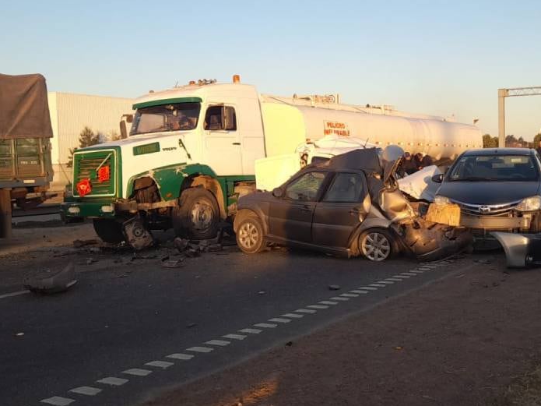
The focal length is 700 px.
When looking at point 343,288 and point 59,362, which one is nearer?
point 59,362

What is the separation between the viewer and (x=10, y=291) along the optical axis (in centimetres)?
992

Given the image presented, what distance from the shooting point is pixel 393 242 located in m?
11.0

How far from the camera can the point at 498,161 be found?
12.6m

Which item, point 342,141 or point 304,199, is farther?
point 342,141

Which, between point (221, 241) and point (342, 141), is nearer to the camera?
point (221, 241)

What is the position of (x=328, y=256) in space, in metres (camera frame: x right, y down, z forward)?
(1.01, 0.92, 12.00)

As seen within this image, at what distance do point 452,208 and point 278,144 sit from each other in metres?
7.24

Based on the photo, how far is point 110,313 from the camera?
8.23 meters

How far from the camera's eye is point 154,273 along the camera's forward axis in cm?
1115

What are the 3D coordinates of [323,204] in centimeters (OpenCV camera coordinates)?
(88, 2, 1152)

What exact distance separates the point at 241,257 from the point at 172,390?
6958 mm

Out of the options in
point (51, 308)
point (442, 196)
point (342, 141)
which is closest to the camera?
point (51, 308)

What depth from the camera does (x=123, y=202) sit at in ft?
45.1

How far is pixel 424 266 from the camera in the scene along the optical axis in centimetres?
1053

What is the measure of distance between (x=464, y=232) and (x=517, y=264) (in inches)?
49.3

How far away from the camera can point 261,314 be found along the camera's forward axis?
7843 mm

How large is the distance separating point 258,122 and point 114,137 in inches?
140

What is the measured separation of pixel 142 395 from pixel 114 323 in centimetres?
251

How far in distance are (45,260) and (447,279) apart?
7.30 meters

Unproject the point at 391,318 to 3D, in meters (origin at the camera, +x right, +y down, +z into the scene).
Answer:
(1.27, 1.20, 7.30)

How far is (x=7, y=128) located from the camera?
13806 mm

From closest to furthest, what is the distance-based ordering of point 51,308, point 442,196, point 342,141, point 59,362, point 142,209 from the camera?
1. point 59,362
2. point 51,308
3. point 442,196
4. point 142,209
5. point 342,141
